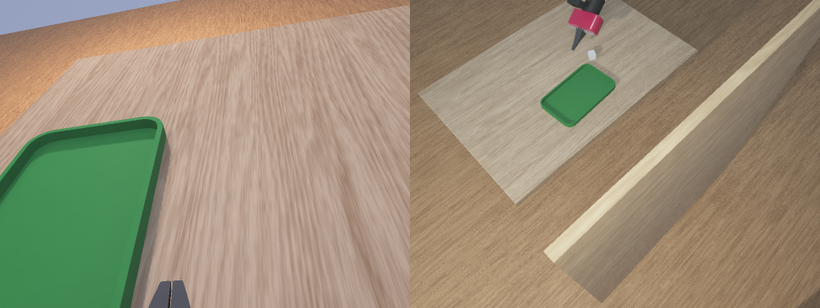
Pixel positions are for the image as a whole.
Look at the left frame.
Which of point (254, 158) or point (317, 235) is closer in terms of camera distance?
point (317, 235)

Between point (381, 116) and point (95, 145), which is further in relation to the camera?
point (95, 145)

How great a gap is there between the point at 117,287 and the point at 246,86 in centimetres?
29.6

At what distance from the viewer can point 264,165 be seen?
288 millimetres

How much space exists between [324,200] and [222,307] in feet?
0.364

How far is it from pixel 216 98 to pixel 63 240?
0.242 metres

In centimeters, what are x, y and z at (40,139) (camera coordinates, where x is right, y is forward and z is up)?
(-19.7, 37.6, 1.7)

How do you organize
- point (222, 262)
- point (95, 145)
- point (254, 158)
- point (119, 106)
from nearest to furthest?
1. point (222, 262)
2. point (254, 158)
3. point (95, 145)
4. point (119, 106)

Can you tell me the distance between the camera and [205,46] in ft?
1.834

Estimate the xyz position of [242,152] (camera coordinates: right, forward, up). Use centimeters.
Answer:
(3.6, 30.7, 0.1)

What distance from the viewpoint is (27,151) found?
0.360 meters

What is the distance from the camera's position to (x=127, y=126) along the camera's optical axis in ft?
1.211

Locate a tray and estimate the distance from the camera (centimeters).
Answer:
(52, 246), 24.9 centimeters

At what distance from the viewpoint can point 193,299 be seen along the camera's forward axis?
0.199 m

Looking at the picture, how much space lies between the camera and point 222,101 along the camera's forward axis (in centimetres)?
39.3

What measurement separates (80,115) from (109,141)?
0.107m

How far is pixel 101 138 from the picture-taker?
37.0 centimetres

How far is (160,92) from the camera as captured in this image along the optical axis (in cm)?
44.6
